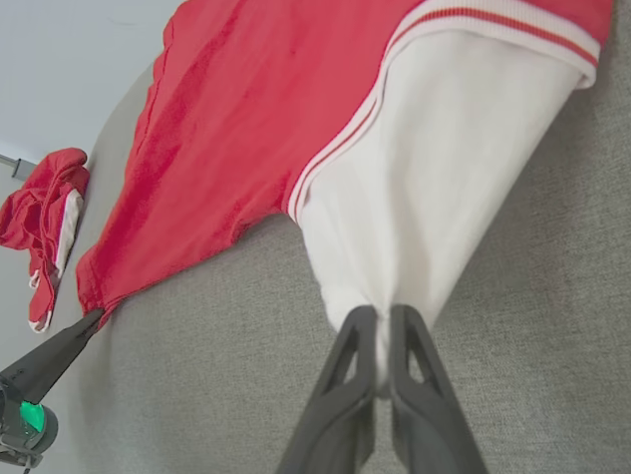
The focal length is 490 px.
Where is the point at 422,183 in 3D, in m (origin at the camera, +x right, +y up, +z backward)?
(0.028, 0.014, -0.129)

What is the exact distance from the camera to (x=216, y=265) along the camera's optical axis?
0.977 ft

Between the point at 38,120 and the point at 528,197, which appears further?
the point at 38,120

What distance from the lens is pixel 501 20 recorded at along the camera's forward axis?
13.5cm

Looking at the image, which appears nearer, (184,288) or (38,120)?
(184,288)

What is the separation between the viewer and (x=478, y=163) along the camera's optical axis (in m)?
0.13

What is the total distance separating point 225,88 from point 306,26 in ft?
0.27

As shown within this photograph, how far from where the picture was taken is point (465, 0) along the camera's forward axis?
136mm

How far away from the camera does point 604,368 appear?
13.1 centimetres

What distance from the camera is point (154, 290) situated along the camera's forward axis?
0.36m

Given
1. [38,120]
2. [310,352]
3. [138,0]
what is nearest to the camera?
[310,352]

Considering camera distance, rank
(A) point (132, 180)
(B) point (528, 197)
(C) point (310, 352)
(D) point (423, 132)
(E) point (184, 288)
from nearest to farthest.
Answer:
(D) point (423, 132) → (B) point (528, 197) → (C) point (310, 352) → (E) point (184, 288) → (A) point (132, 180)

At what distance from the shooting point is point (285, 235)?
0.25 metres

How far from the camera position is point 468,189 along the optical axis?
127 millimetres

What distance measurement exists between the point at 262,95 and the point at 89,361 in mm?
281

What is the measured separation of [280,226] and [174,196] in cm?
13.0

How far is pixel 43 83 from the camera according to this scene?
0.94m

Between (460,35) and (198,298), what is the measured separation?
0.734ft

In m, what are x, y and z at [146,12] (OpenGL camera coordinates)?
(-0.241, 0.322, -0.769)

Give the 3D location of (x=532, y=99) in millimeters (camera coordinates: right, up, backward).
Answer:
(61, 39, -132)

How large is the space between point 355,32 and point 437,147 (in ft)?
0.44

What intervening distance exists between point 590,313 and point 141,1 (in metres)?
0.78

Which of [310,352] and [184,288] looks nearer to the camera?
[310,352]
